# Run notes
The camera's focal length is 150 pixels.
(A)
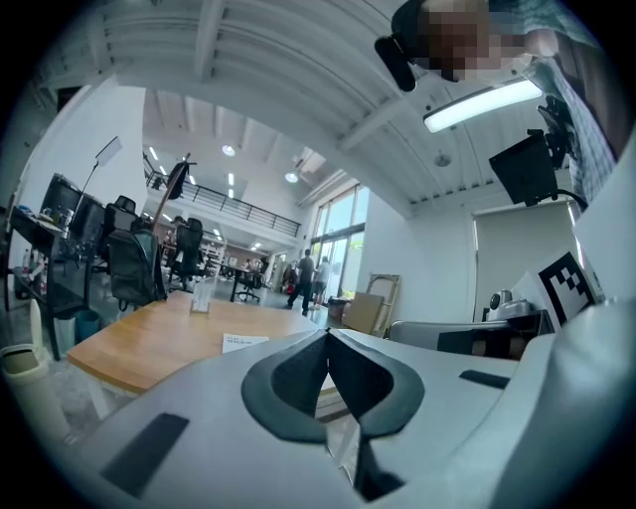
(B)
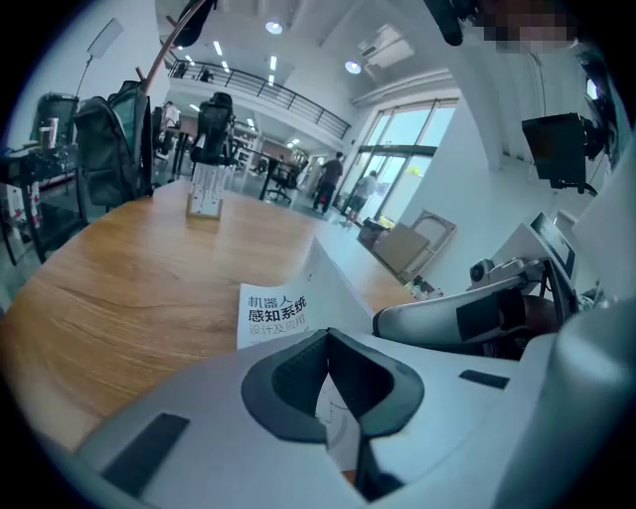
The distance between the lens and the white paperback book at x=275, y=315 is twenty-one centimetres.
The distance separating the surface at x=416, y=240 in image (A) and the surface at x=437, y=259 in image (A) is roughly fifty-five centimetres.
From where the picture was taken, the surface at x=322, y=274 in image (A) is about four hundred forty-seven centimetres away.
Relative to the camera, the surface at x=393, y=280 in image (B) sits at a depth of sixty centimetres.
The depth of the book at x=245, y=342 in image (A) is forty-eight centimetres.
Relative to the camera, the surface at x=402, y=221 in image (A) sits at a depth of two hundred ninety-one centimetres.
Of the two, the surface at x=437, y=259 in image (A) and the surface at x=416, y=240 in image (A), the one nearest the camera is the surface at x=437, y=259 in image (A).
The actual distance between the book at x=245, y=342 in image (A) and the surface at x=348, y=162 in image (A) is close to two hundred thirteen centimetres.
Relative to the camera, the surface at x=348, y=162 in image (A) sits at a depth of one hundred eighty centimetres.
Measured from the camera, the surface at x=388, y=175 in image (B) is three hundred fifty-six centimetres away.
